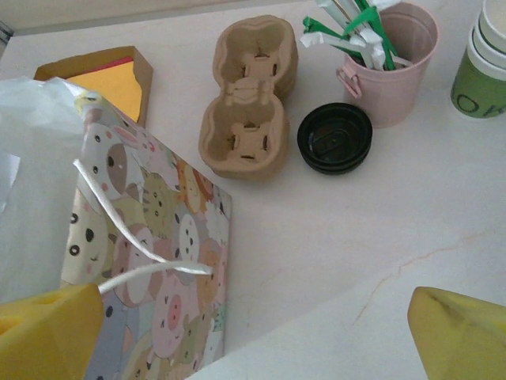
Determine whether the black round lid is wider than 3 in. Return a boolean.
True
camera to the white handle distance pls
Give it in inches. Number only.
7.5
Which is closer to the camera if you compare the black round lid and the takeout coffee?
takeout coffee
